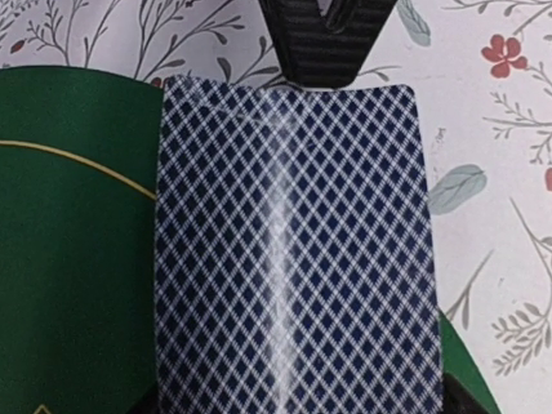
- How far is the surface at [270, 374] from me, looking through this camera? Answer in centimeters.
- 8.1 cm
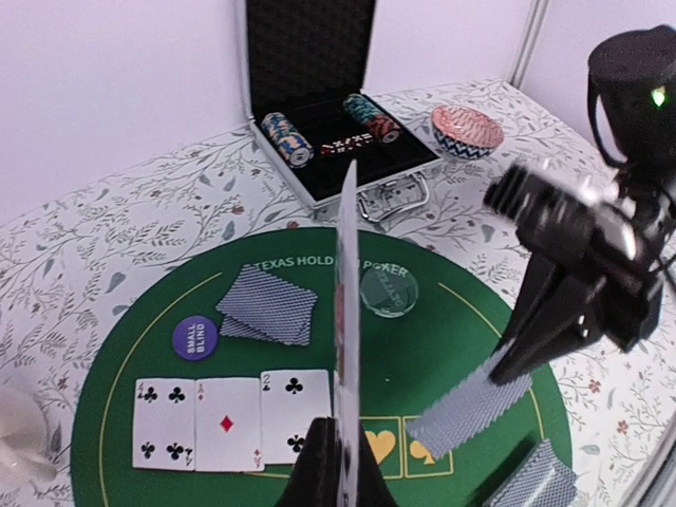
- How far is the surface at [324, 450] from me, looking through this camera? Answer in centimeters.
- 7.4 cm
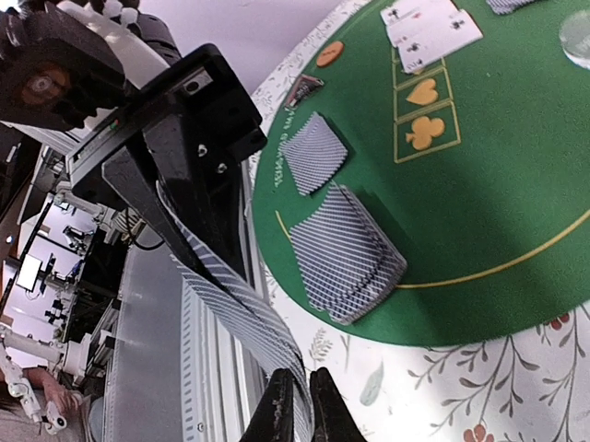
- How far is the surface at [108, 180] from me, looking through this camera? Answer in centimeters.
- 12.2 cm
